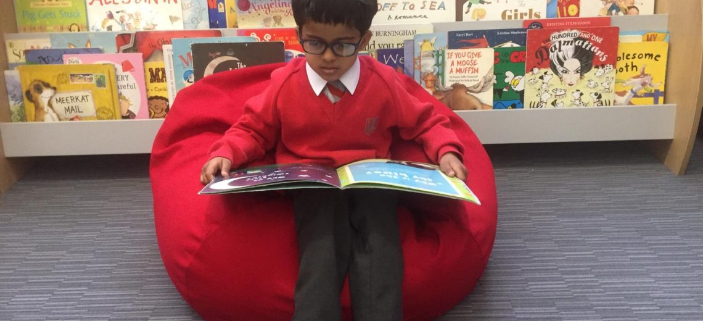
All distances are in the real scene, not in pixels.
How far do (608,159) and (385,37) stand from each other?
95cm

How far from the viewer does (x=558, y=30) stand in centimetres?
199

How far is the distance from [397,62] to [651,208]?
922 millimetres

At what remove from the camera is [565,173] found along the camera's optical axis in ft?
6.77

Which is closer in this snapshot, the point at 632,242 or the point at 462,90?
the point at 632,242

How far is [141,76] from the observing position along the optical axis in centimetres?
204

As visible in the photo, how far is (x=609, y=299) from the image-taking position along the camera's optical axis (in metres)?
1.26

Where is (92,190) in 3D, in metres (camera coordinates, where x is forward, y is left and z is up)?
(2.03, 0.88, -0.10)

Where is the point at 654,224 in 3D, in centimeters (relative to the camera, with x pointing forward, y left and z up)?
(163, -83, -17)

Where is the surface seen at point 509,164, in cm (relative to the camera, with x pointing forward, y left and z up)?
(219, -58, -1)

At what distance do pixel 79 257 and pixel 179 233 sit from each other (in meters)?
0.49

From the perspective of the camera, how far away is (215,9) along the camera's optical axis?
2.14 metres

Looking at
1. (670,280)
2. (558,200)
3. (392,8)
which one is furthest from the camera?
(392,8)

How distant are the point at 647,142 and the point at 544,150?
38 cm

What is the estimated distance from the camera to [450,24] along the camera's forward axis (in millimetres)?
2117

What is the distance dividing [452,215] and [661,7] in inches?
55.6

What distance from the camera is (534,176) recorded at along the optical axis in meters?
2.05

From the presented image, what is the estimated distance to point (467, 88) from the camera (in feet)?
6.74

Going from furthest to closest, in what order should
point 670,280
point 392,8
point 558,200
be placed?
point 392,8 → point 558,200 → point 670,280

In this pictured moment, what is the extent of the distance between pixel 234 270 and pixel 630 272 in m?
0.90

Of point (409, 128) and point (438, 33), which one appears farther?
point (438, 33)

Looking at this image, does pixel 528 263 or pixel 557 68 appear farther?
pixel 557 68

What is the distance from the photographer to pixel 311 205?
45.3 inches
